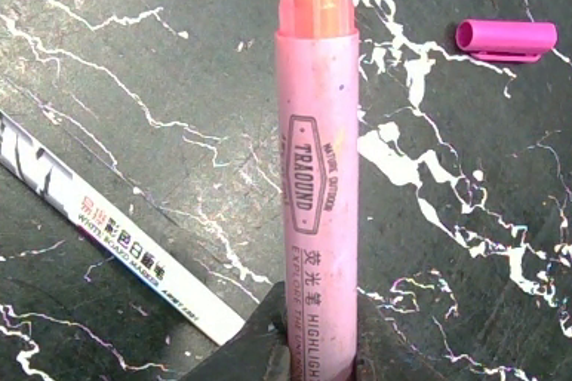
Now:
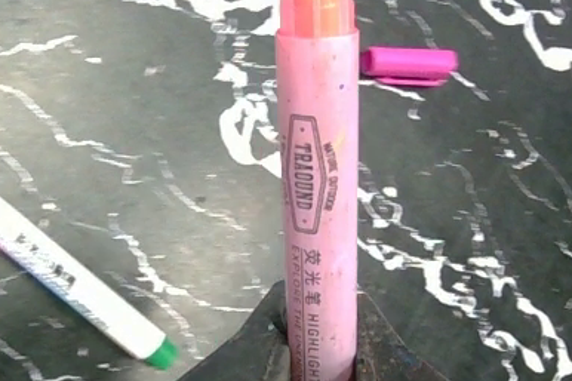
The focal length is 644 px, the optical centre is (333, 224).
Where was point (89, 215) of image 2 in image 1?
[176, 200]
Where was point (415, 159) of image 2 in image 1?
[505, 140]
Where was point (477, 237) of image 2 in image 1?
[563, 224]
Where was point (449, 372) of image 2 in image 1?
[525, 362]
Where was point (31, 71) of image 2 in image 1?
[119, 47]
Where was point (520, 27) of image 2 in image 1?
out of view
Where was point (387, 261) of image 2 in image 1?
[471, 248]
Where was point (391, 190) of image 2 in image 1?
[479, 173]
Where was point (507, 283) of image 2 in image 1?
out of view
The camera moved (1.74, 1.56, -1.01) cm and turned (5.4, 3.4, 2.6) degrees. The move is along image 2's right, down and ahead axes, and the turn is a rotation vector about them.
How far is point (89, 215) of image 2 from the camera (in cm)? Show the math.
In image 1: (176, 200)
Lens distortion: small
Without the rotation = (176, 200) rotated by (-5.4, -3.4, -2.6) degrees = (135, 269)
Shift in y = 269 - 215 = 54 px
Pixels from centre = 269 - 224 = 45 px
Depth = (focal length × move down - pixels from centre × move ahead) / shift = (644 × 1.56 - 45 × (-1.01)) / 54 = (1004.64 - (-45.45)) / 54 = 1050.09 / 54 = 19.4 cm
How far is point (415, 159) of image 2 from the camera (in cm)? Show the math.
In image 1: (505, 140)
Lens distortion: small
Without the rotation = (505, 140) rotated by (-5.4, -3.4, -2.6) degrees = (461, 195)
Shift in x = 461 - 415 = 46 px
Pixels from centre = 461 - 333 = 128 px
Depth = (focal length × move right - pixels from centre × move ahead) / shift = (644 × 1.74 - 128 × (-1.01)) / 46 = (1120.56 - (-129.28)) / 46 = 1249.84 / 46 = 27.2 cm
